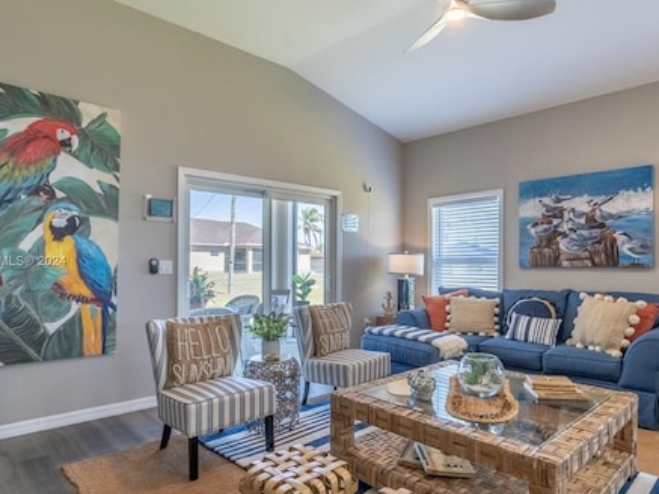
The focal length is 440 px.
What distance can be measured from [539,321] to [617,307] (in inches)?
26.3

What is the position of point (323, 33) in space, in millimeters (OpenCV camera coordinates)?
(-42, -1857, 3887)

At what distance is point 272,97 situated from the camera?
4.54 m

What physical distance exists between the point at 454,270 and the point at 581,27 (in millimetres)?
2880

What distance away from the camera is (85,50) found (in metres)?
3.50

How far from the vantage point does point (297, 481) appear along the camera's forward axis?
1.62 metres

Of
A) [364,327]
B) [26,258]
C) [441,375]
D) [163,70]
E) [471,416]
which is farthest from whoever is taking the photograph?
[364,327]

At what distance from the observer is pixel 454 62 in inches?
157

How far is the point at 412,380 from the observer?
2399 mm

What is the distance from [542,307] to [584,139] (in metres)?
1.75

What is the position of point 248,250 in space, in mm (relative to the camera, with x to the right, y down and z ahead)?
(-803, 43, 4423)

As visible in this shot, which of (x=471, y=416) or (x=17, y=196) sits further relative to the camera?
(x=17, y=196)

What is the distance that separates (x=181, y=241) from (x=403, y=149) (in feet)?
10.9

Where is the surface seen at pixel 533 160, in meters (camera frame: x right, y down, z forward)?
(2.21, -0.93, 4.63)

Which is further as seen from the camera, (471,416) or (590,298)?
(590,298)

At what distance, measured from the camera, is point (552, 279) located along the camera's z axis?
4420 millimetres

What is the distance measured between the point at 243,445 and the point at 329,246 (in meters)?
2.64

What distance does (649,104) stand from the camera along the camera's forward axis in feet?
12.6

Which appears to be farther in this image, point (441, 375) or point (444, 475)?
point (441, 375)

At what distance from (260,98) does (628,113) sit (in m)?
3.52

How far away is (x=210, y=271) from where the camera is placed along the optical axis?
13.7 feet

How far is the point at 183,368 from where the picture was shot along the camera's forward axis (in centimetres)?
279

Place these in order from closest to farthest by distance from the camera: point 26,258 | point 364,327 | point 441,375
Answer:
point 441,375
point 26,258
point 364,327
